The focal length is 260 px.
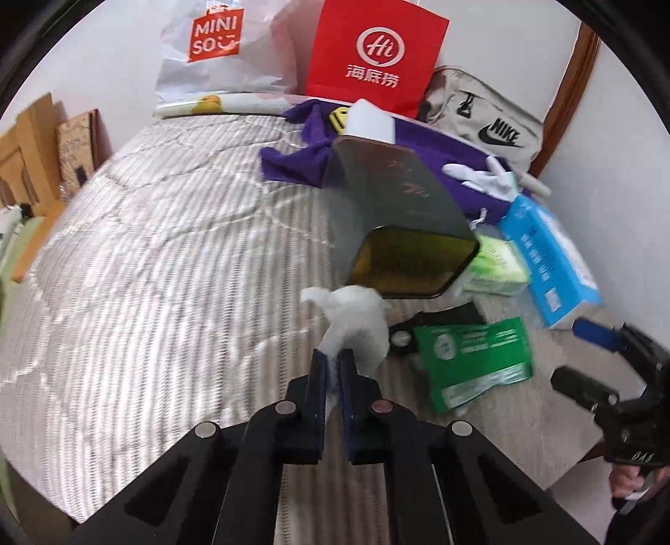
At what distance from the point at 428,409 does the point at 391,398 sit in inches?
1.02

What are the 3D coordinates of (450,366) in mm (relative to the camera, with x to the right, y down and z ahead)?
(75, 47, 145)

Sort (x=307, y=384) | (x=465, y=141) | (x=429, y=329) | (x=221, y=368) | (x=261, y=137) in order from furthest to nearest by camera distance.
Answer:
(x=465, y=141), (x=261, y=137), (x=429, y=329), (x=221, y=368), (x=307, y=384)

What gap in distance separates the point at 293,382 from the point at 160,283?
117 mm

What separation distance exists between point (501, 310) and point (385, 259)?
140 mm

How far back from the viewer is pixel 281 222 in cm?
19.8

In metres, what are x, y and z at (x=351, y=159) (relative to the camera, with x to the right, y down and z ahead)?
(0.014, -0.091, 0.161)

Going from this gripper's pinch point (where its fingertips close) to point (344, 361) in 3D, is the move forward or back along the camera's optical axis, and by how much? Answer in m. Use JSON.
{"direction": "back", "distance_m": 0.027}

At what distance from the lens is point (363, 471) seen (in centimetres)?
11.0

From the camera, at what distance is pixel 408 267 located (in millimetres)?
149

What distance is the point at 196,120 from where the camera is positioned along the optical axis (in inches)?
11.79

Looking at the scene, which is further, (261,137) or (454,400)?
(261,137)

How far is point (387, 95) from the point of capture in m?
0.376

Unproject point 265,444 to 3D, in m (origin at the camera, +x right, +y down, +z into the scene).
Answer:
(-0.019, 0.043, 0.062)

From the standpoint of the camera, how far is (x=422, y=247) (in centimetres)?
13.5

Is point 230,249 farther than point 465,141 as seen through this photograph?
No

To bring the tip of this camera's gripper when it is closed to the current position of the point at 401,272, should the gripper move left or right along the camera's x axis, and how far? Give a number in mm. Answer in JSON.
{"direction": "right", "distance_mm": 43}

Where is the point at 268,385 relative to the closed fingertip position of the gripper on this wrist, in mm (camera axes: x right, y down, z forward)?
(-33, 15, -3)

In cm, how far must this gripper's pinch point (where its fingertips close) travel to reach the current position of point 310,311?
3.7

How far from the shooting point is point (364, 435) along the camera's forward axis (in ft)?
0.226

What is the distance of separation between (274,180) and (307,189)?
3.4 cm

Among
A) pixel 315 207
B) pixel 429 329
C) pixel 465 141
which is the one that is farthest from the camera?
pixel 465 141

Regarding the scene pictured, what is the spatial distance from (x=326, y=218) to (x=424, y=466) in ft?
0.634

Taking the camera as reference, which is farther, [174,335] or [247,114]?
[247,114]

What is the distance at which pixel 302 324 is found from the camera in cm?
15.2

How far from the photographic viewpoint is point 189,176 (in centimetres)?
21.4

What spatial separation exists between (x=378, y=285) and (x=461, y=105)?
0.496 m
